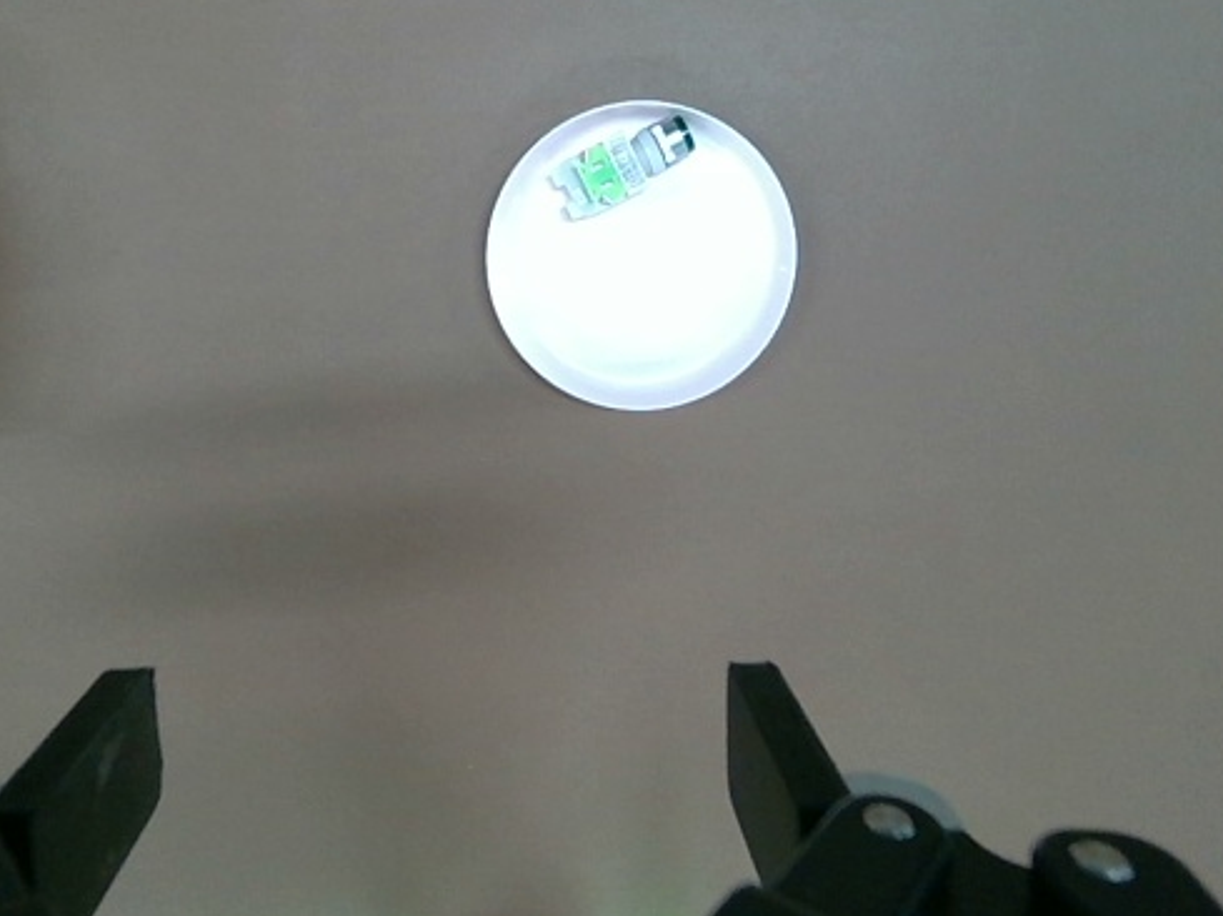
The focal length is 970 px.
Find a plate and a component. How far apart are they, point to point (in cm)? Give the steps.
Plate: at (664, 291), depth ~ 59.3 cm
Component: at (606, 176), depth ~ 55.9 cm
Offset across the image ~ 7.6 cm
Depth offset = 59.3 - 55.9 = 3.4 cm
Total distance = sqrt(offset across the image**2 + depth offset**2) = sqrt(7.6**2 + 3.4**2) = 8.3 cm
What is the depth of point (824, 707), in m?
0.625
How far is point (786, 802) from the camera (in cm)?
11.6
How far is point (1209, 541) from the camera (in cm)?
60.1
